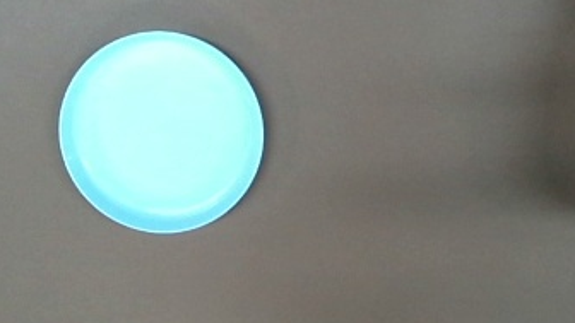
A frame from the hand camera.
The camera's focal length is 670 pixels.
Not the length, the width: how wide is the blue plate at (161, 134)? A rough figure will do. Approx. 0.19 m
